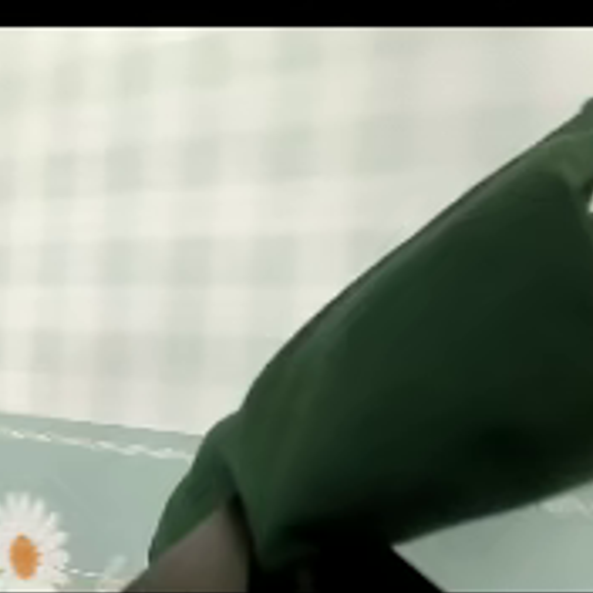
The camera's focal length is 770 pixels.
So is the surface at (466, 79) further from the camera than 82 cm, would you say?
(A) No
(B) Yes
(A) No
So is the surface at (288, 193) further from the camera than 100 cm, would you say?
(A) No
(B) Yes
(A) No
So is the surface at (166, 392) further from the camera than 40 cm, would you say?
(A) Yes
(B) No
(A) Yes
So is the surface at (45, 449) further from the camera than 200 cm, would you say?
(A) No
(B) Yes
(A) No
So is the surface at (72, 439) further from the camera than 100 cm, would you say?
(A) Yes
(B) No
(B) No
So is the surface at (446, 163) further from the camera than 24 cm, would you say?
(A) No
(B) Yes
(B) Yes
Distance of the surface at (473, 89) from the lens?
(A) 27.6 cm
(B) 50.3 cm
(B) 50.3 cm
how far is the surface at (166, 392) from the surface at (466, 79) in real life
(A) 54.8 cm
(B) 93.3 cm
(C) 32.2 cm
(C) 32.2 cm
